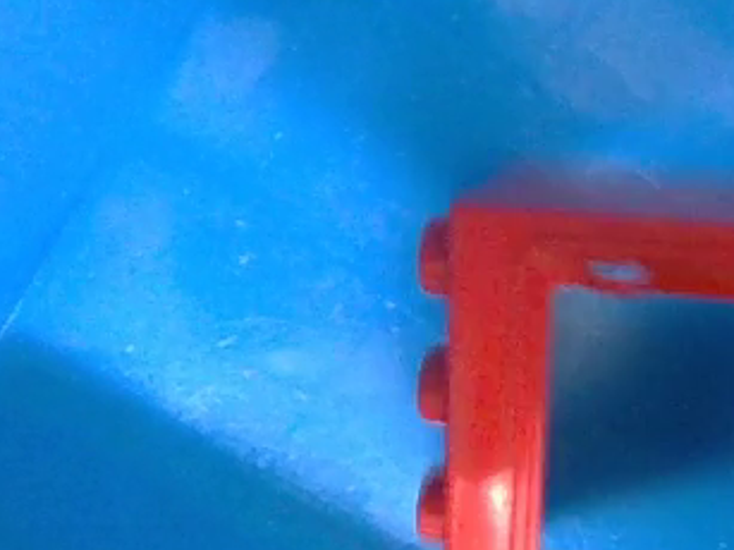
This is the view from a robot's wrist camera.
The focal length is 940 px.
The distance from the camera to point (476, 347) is 9 centimetres.
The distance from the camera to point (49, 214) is 13 centimetres.
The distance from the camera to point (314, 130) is 13 centimetres.
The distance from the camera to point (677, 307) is 13 centimetres.
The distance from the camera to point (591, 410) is 14 centimetres.
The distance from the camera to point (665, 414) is 14 centimetres.
